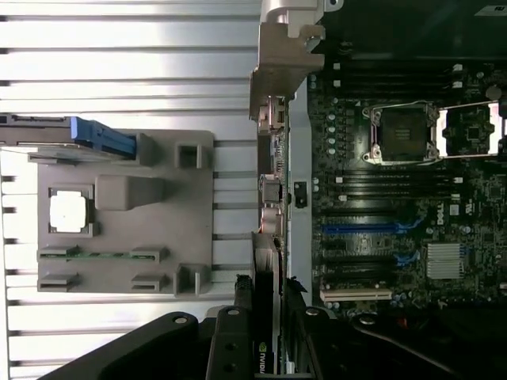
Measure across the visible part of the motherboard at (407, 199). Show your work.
Actual span ≈ 30.7 cm
Endpoints: (407, 61), (407, 308)
Apparent span = 308 - 61 = 247 px
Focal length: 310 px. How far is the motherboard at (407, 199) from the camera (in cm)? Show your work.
Depth = focal length · actual span / apparent span = 310 · 30.7 / 247 = 38.5 cm
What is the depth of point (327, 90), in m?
0.38
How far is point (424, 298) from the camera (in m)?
0.39
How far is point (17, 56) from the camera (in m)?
0.39
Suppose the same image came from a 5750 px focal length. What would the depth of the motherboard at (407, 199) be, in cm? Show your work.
Depth = focal length · actual span / apparent span = 5750 · 30.7 / 247 = 714.7 cm
